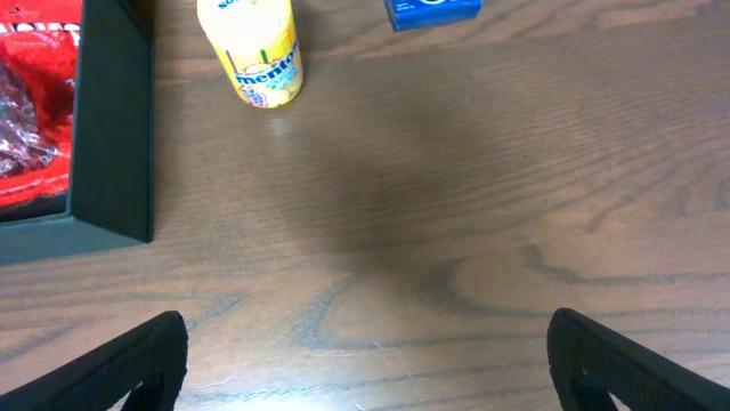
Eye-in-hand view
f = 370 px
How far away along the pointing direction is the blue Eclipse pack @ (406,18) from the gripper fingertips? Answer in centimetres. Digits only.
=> 27.3
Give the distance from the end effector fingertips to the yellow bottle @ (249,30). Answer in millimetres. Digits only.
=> 197
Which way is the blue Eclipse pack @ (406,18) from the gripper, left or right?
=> right
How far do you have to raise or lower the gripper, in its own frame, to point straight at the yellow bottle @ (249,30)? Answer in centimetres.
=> 7.4 up
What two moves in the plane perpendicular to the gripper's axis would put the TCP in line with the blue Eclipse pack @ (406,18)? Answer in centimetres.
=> 3.6 right / 8.4 up
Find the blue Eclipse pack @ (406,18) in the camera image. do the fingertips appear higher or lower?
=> lower
